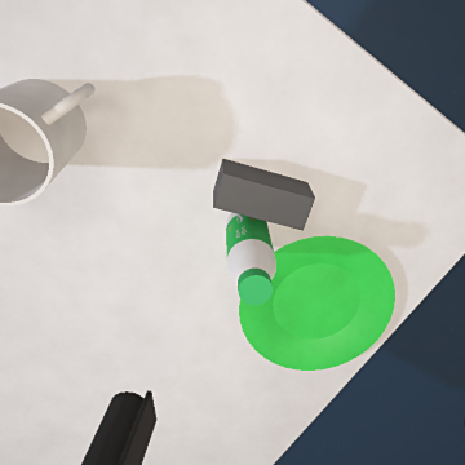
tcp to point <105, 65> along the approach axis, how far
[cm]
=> Point <105, 65> is 38.7 centimetres ahead.
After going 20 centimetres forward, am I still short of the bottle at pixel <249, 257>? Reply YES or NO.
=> YES
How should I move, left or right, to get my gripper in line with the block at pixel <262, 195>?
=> Left.
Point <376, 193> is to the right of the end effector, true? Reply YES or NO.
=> YES
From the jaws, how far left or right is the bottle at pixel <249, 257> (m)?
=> Estimate: 0.050 metres to the left.
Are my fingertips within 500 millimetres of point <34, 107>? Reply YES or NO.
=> YES
